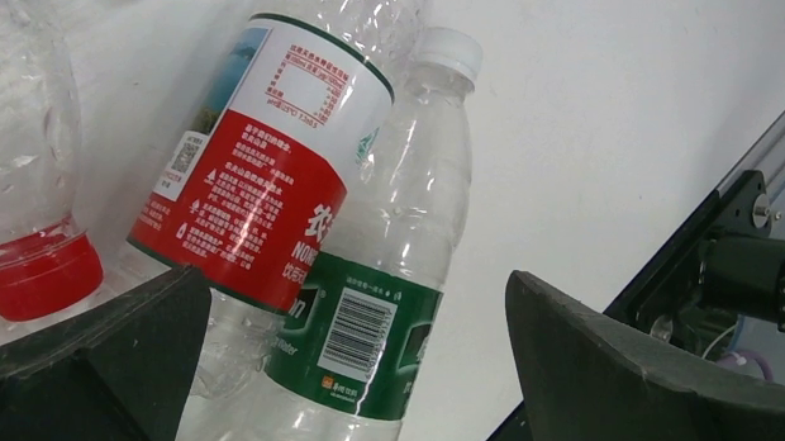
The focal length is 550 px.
How far does the hand need to go straight ahead to be even with the green-label bottle at column 372, row 327?
(1) 6.7 centimeters
(2) 2.0 centimeters
(3) 3.6 centimeters
Answer: 2
what's the forward distance to the red-label bottle at column 263, row 174 from the fingertips along the gripper's axis
(1) 8.7 centimeters
(2) 4.2 centimeters
Answer: 2
Is the red-label bottle at column 263, row 174 left or right of the robot hand?
(1) right
(2) left
Answer: 2
how far left-right is the green-label bottle at column 372, row 327 relative to the hand
(Unit: cm)
Answer: right by 0.5 centimeters
